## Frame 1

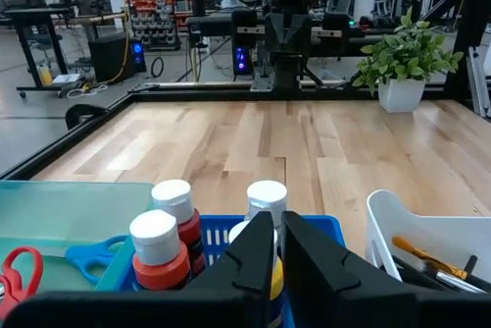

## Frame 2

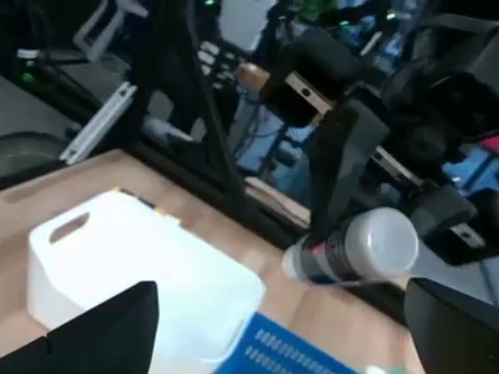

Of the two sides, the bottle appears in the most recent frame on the right.
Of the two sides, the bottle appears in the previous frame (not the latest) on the left.
